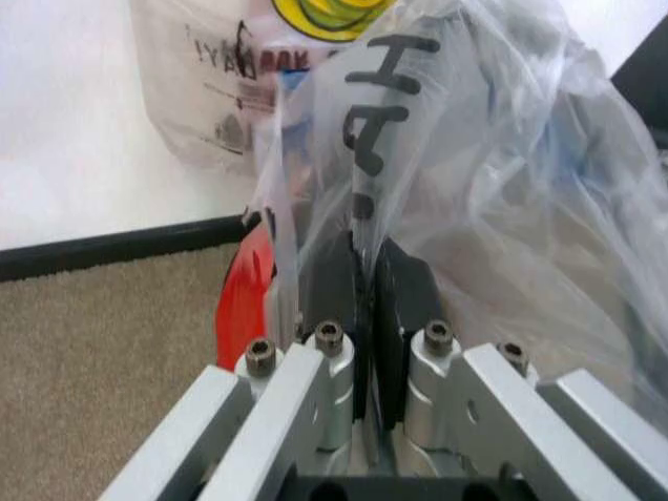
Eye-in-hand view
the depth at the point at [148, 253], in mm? 506
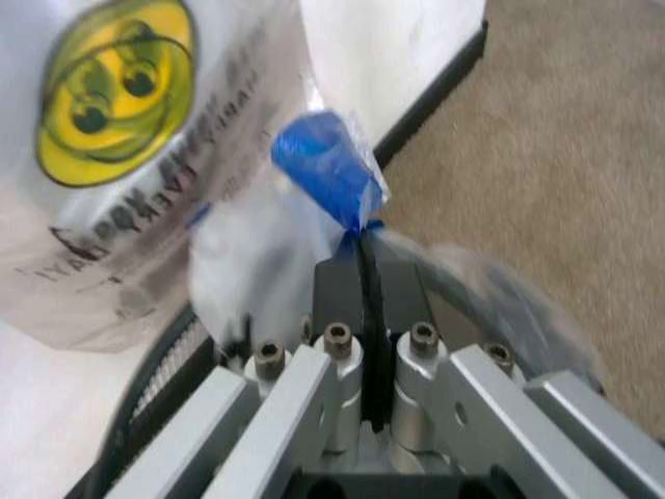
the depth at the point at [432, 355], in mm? 88
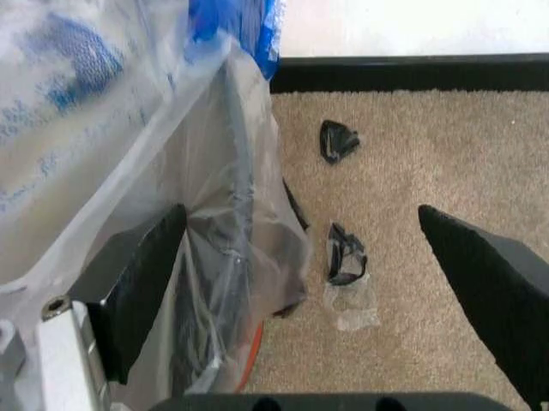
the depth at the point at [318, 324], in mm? 345
